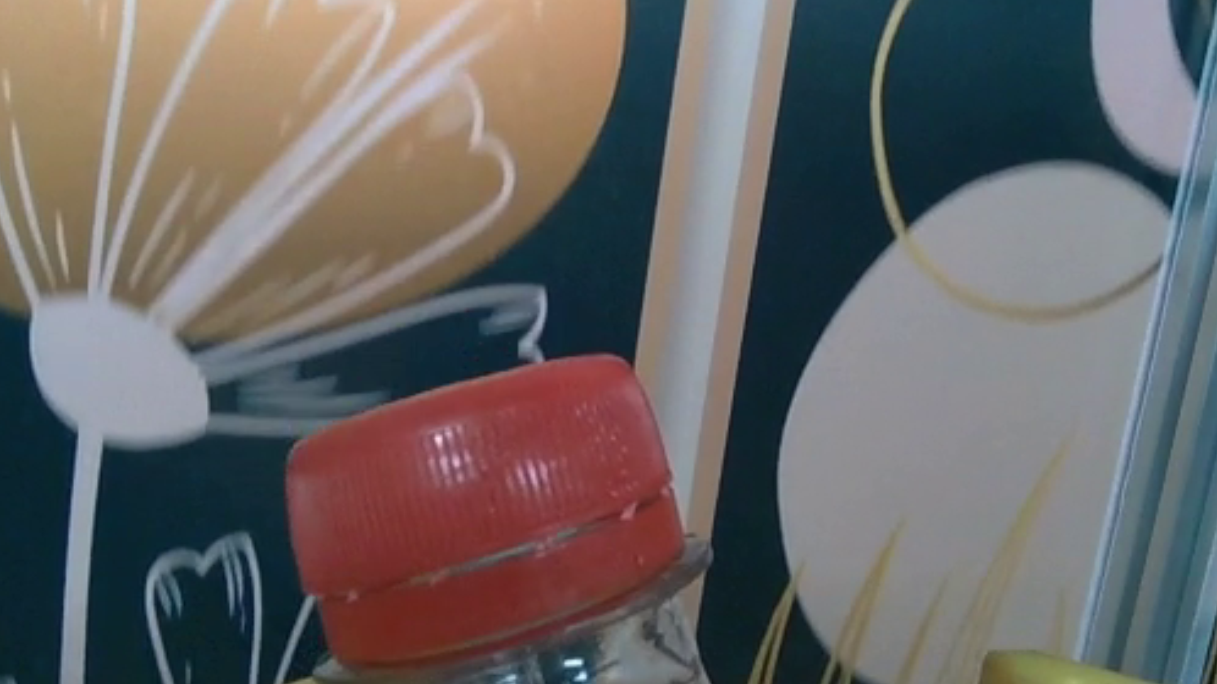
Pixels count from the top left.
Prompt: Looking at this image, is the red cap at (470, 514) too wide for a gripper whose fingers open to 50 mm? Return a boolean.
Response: False

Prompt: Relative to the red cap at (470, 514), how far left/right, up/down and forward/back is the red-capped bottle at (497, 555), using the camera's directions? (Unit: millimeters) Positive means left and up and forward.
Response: [-2, -3, 0]

